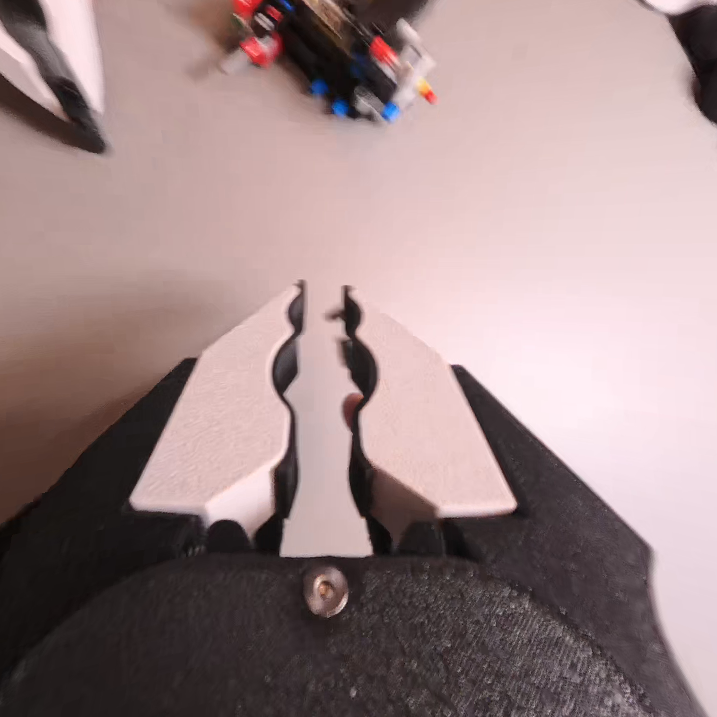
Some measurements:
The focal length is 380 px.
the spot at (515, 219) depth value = 8.9 inches
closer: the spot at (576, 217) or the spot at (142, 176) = the spot at (142, 176)
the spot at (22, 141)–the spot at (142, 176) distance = 2.2 inches
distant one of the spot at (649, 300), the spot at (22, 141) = the spot at (649, 300)
